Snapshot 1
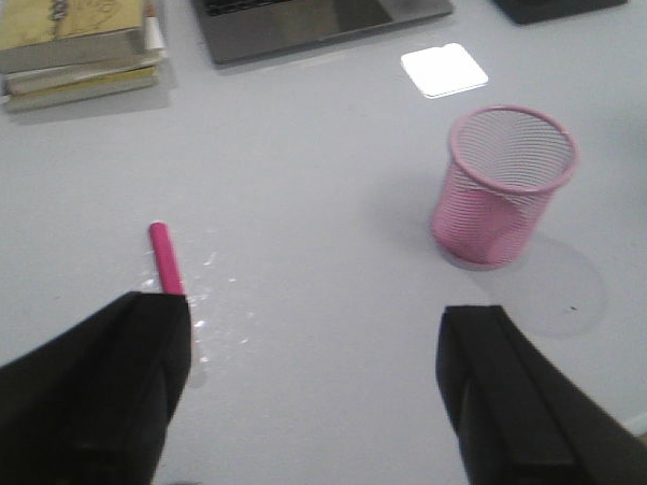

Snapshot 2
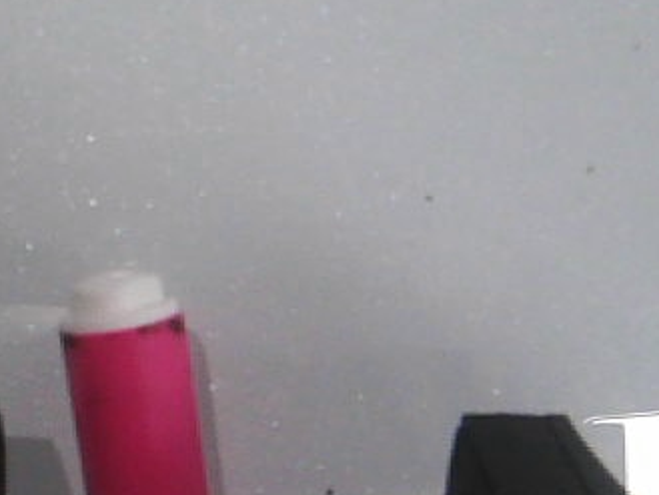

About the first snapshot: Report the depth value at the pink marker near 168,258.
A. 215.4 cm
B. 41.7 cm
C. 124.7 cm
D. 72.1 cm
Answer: B
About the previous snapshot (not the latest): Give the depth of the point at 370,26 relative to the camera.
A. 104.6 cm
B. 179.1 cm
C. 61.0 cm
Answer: C
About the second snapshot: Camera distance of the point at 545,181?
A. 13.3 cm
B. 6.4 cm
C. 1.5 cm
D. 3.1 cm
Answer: A
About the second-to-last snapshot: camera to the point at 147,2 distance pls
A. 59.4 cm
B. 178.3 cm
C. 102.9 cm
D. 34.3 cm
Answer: A
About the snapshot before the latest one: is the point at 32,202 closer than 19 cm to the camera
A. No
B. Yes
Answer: A
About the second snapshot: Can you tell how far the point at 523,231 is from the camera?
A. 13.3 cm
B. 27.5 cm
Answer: A
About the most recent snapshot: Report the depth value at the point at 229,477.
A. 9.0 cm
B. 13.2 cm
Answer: B
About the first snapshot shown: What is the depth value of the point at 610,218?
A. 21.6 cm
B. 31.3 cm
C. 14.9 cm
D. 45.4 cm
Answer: D
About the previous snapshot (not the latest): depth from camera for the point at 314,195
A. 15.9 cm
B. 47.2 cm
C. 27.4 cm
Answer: B
